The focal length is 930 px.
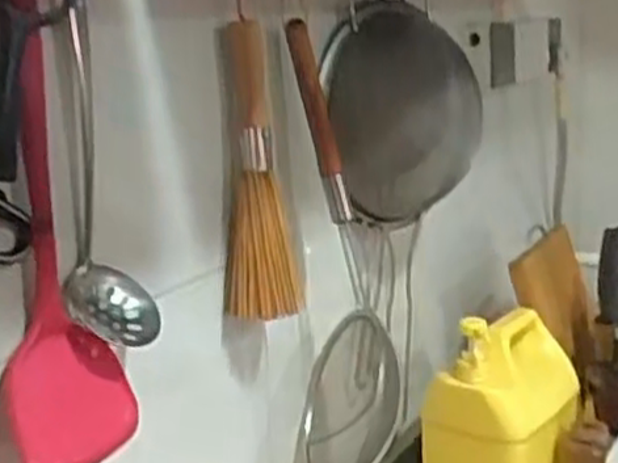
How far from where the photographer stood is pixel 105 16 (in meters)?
0.636

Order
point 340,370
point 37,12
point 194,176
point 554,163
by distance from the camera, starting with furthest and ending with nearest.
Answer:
point 554,163 > point 340,370 > point 194,176 > point 37,12

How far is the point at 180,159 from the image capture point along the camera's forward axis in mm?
748

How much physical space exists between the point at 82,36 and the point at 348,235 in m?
0.440

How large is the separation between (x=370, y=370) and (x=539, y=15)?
2.065 ft

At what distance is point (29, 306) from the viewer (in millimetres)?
602

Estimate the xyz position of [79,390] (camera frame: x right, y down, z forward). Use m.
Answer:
(-0.156, 0.108, 0.626)

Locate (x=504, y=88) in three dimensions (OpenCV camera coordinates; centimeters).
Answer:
(27.0, -19.8, 130.2)

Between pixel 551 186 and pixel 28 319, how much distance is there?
1188 mm

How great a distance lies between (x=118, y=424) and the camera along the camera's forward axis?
2.118ft

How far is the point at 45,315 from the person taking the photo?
609 mm

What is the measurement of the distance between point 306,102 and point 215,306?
0.212 metres

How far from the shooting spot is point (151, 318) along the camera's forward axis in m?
0.658

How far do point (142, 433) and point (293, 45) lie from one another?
37.0 centimetres

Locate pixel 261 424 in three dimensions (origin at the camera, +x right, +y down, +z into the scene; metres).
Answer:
(-0.044, 0.180, 0.867)

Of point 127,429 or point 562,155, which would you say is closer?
point 127,429

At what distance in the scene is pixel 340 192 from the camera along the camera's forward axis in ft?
2.663

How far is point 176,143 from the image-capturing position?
74.3 cm

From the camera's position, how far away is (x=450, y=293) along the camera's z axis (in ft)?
4.561

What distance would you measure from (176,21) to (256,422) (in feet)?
1.206

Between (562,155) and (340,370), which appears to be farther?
(562,155)

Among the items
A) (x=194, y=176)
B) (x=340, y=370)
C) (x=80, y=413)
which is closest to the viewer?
(x=80, y=413)

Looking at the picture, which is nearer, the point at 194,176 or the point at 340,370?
the point at 194,176
